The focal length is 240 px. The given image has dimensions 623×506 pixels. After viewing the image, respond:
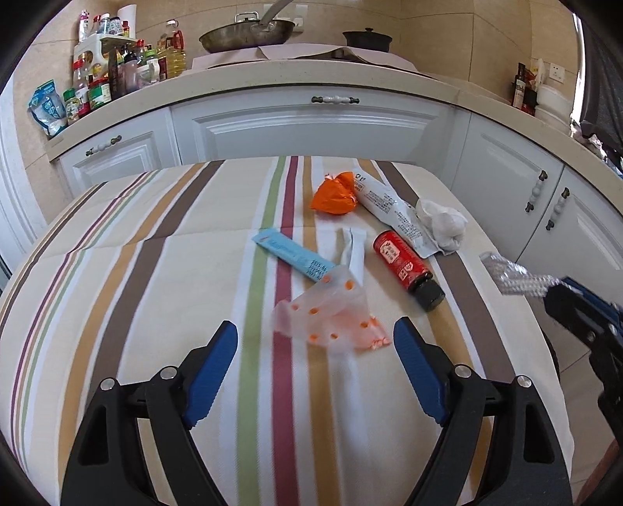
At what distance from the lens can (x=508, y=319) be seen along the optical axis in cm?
14.8

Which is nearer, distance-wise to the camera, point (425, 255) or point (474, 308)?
point (474, 308)

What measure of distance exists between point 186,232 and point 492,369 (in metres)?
0.295

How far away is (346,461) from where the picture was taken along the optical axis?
0.090m

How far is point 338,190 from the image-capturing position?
0.215m

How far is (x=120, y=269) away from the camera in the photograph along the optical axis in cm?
17.9

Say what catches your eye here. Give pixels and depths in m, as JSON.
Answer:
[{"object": "bag", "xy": [331, 311], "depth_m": 0.120}]

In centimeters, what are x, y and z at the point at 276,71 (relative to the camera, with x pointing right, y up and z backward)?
(-8.4, 41.0, -39.1)

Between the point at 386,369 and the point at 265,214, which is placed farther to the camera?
the point at 265,214

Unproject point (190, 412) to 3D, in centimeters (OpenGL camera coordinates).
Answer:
(-4.0, -4.9, -5.8)

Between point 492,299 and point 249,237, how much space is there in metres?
0.227

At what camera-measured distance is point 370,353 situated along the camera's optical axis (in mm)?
137

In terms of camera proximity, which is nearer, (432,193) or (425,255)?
(425,255)

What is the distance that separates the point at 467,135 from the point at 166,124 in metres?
0.821

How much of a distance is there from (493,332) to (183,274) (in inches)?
10.04

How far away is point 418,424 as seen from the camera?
103 millimetres

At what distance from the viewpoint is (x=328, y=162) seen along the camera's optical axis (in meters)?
0.349

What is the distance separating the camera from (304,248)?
0.617 feet
